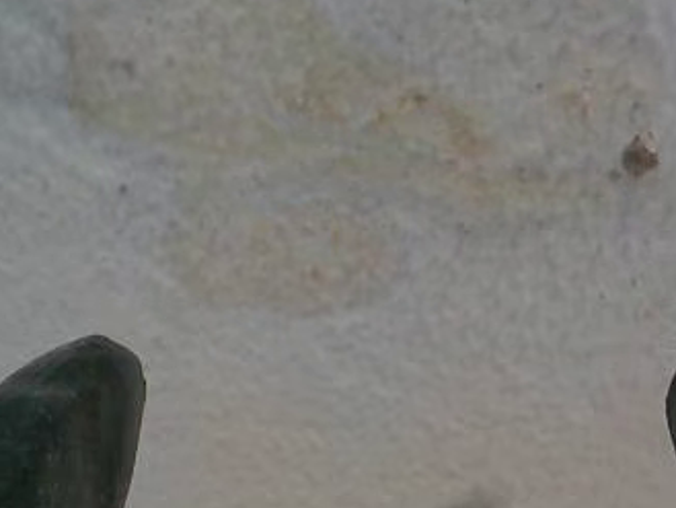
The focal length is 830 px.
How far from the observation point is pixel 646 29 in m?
0.107

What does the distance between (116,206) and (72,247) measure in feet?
0.042

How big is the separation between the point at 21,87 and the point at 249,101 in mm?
37

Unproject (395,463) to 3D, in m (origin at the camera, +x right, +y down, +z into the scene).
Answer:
(0.010, 0.039, 0.150)

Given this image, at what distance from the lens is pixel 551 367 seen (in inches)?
5.24

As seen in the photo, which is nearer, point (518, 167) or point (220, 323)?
point (518, 167)

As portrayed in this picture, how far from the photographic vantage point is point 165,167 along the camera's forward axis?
0.435 feet

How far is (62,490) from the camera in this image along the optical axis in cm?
7.3

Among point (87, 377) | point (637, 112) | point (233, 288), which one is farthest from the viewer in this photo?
point (233, 288)

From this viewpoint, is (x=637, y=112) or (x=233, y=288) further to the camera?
(x=233, y=288)

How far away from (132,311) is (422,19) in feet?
0.238

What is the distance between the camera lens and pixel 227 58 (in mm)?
121

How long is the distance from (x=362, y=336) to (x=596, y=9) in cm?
6.2

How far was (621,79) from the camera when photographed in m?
0.110

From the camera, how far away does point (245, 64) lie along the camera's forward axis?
12.1 centimetres

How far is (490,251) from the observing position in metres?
0.128

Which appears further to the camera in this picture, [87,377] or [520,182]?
[520,182]

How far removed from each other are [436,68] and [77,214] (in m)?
0.065

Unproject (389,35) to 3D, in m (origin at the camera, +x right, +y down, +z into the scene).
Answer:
(0.007, -0.029, 0.114)

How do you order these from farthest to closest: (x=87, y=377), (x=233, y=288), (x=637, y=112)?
1. (x=233, y=288)
2. (x=637, y=112)
3. (x=87, y=377)

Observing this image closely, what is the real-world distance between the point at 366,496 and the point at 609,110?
0.084 metres

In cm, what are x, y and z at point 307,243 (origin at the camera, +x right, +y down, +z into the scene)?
(-0.5, -0.2, 13.4)

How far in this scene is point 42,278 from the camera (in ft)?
0.488
